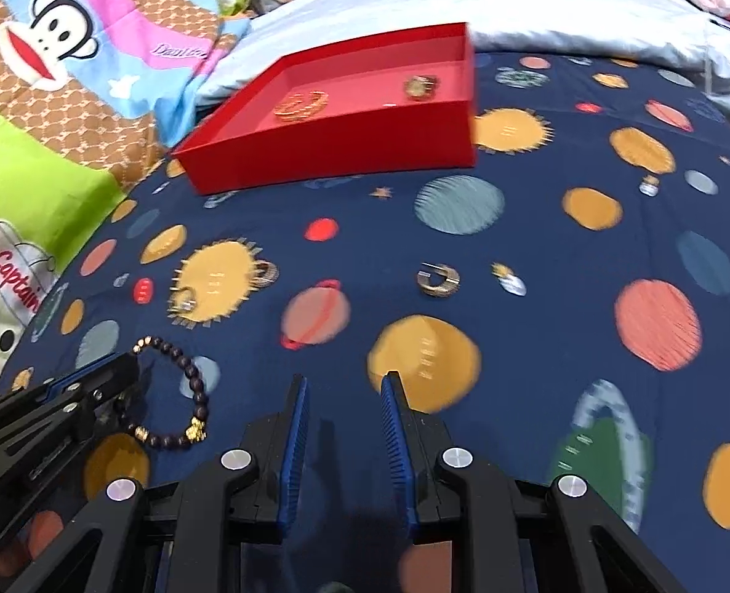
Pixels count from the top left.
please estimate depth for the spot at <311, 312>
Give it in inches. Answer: 7.8 inches.
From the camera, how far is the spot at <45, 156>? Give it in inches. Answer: 13.1 inches.
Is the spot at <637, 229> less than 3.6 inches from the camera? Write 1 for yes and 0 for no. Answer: 0
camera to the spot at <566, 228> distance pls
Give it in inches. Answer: 7.3 inches.
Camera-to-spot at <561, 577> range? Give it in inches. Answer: 2.0 inches.
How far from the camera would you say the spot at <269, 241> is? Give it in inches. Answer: 9.7 inches.
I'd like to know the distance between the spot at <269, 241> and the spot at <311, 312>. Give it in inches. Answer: 2.9 inches.
